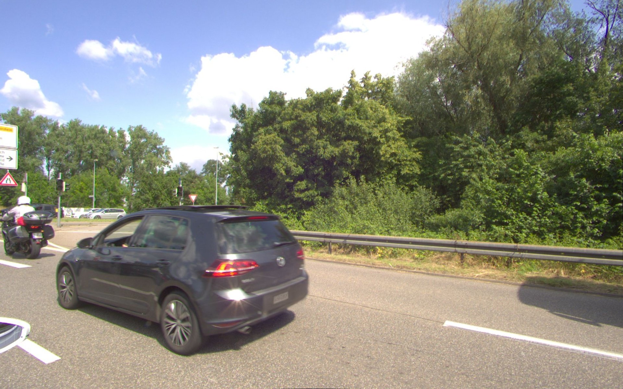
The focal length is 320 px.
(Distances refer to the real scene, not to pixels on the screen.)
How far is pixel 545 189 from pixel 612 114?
6.05 metres

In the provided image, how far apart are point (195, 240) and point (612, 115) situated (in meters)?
17.8

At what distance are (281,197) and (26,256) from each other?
1771 centimetres

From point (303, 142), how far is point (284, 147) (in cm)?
141

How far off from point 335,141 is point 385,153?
446 centimetres

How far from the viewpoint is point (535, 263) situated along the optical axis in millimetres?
7758

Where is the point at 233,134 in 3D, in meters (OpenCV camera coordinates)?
(-7.72, -6.25, 31.50)

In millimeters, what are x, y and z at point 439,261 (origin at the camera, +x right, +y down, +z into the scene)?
(3565, 1649, 8897)

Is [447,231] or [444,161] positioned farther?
[444,161]

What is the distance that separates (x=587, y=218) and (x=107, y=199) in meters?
90.1

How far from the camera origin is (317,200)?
22.0m

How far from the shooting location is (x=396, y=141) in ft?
78.2

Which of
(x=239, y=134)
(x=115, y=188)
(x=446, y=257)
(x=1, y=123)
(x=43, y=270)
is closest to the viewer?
(x=43, y=270)

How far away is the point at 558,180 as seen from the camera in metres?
11.9

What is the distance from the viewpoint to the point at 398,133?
23032 mm

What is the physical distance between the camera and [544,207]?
10248 millimetres

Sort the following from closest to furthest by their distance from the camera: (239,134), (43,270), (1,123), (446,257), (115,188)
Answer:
(43,270)
(446,257)
(1,123)
(239,134)
(115,188)

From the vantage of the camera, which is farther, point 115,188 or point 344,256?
point 115,188

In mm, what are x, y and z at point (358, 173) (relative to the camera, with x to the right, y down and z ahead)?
(4356, -2436, 29721)

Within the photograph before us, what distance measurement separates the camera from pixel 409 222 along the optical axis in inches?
680

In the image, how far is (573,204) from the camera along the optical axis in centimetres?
985

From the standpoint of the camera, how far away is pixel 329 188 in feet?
73.2
